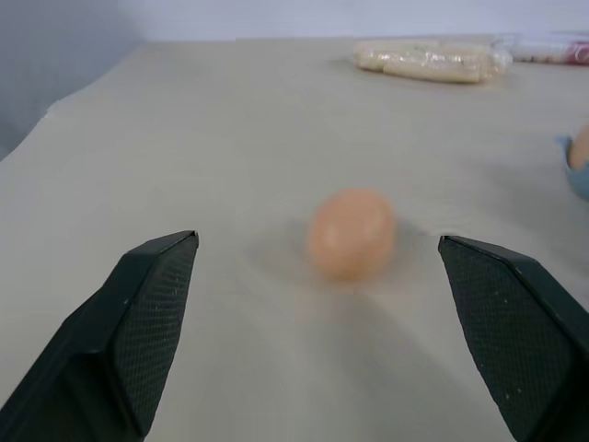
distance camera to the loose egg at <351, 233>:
0.16 metres
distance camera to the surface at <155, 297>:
0.07 metres
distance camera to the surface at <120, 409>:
0.06 metres
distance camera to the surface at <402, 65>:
0.47 metres
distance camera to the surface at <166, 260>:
0.08 metres
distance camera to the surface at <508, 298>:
0.07 metres
